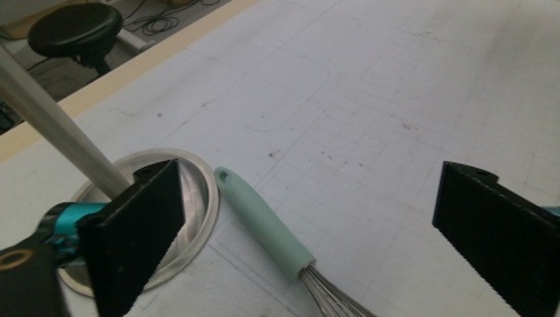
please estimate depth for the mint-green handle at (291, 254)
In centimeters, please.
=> 20.5 centimeters
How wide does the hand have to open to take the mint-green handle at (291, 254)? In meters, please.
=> 0.022 meters
